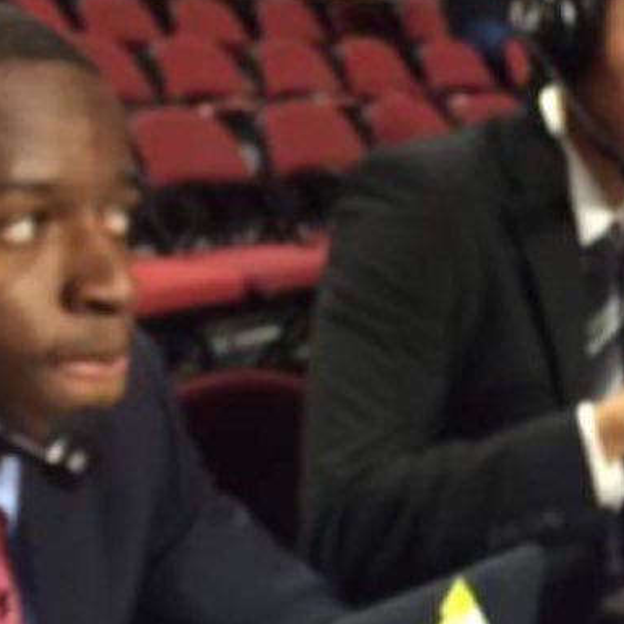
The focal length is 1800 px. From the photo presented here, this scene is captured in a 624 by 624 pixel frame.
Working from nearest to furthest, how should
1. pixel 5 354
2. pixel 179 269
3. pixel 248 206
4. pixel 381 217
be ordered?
pixel 5 354 < pixel 381 217 < pixel 179 269 < pixel 248 206

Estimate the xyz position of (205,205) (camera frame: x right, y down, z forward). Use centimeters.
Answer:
(-29, -29, 490)

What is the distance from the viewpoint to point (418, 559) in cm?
152

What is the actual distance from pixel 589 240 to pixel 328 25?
5.45m

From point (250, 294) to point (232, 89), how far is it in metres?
1.48

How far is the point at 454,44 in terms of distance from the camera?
6.60m

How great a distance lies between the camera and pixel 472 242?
1622 mm

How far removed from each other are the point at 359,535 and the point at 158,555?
255mm

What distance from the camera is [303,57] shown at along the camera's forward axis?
5.77 m

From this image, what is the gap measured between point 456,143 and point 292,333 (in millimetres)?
2524

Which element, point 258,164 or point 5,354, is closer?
point 5,354

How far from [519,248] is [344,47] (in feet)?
15.0

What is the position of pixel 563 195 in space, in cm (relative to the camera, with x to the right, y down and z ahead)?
(23, -11, 166)

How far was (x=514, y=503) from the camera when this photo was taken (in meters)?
1.47

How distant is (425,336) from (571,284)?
0.15 metres

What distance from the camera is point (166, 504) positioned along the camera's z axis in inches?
52.2

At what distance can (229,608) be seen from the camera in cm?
133

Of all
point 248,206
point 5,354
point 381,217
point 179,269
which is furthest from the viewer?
point 248,206

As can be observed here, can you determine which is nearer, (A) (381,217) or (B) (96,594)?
(B) (96,594)

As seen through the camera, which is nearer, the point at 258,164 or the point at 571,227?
the point at 571,227

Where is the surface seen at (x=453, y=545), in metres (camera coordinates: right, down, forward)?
(0.12, 0.20, 1.49)

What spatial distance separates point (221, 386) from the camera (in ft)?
5.56

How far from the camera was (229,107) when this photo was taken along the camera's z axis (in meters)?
5.34
